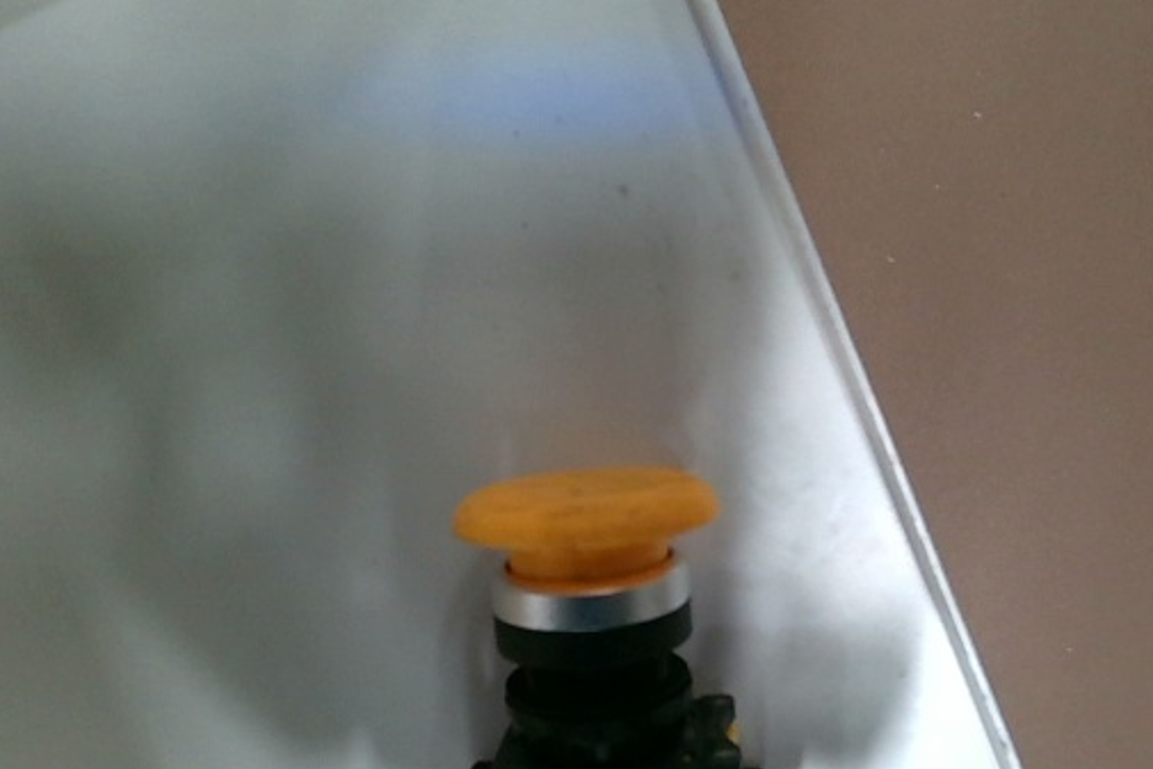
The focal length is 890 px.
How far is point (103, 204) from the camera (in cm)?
14.9
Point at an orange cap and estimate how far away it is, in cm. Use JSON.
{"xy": [581, 530], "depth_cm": 12.4}
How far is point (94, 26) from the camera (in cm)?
14.5
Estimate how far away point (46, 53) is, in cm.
14.6
